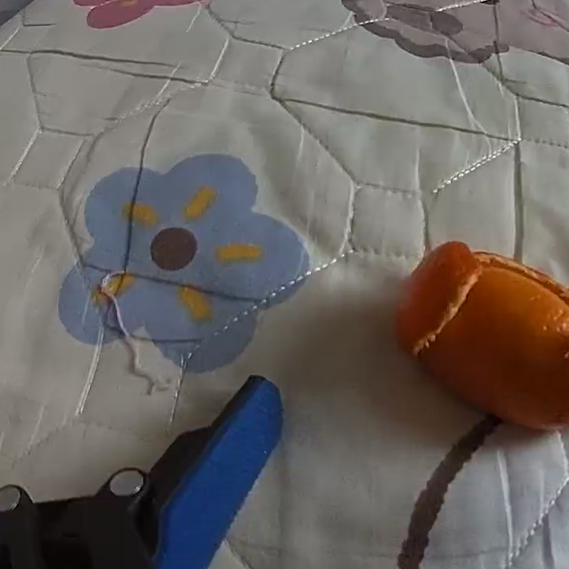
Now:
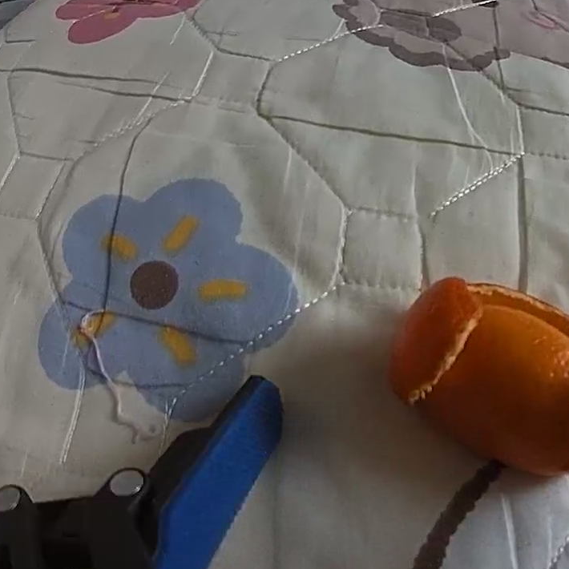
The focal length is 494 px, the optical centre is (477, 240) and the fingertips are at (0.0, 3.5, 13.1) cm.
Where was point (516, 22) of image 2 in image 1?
[515, 19]
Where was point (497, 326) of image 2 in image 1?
[495, 285]
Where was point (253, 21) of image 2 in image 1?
[266, 11]
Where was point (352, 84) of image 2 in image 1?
[360, 72]
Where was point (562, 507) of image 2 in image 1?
[553, 462]
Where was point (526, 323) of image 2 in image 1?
[521, 283]
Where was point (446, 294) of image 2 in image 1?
[449, 253]
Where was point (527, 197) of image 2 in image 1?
[523, 179]
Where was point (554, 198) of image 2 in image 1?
[549, 181]
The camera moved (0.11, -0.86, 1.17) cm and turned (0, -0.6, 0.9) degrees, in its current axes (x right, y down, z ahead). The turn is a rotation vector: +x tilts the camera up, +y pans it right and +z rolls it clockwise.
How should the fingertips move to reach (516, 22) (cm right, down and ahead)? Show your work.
Match in image 1: (515, 19)
Lens distortion: too large to triangulate
Depth ≈ 26.2 cm
Right of the camera ≈ 2.2 cm
Down from the camera ≈ -12.4 cm
From the fingertips = (right, down, depth) − fingertips = (2.2, -12.4, 26.2) − (0.0, 3.5, 13.1) = (2.2, -15.9, 13.1) cm
Between the fingers? no
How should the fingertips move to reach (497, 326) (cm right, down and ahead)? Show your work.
Match in image 1: (495, 285)
Lens distortion: small
With the camera's turn undone = (495, 285) rotated by (0, 0.6, -0.9) degrees = (501, 285)
Parallax in y = 285 − 326 = -41 px
Pixels from centre = 285 − 240 = 45 px
Depth = (focal length × move down − pixels from centre × move ahead) ÷ parallax = (494 × (-0.86) − 45 × 1.17) ÷ (-41) = (-424.84 − 52.65) ÷ (-41) = -477.49 ÷ (-41) = 11.6 cm
Right of the camera = (x − centre x) × depth ÷ focal length = (497 − 477) × 11.6 ÷ 494 = 0.5 cm
Down from the camera = (y − centre y) × depth ÷ focal length = (326 − 240) × 11.6 ÷ 494 = 2.0 cm
From the fingertips = (right, down, depth) − fingertips = (0.5, 2.0, 11.6) − (0.0, 3.5, 13.1) = (0.5, -1.5, -1.5) cm
Between the fingers? maybe
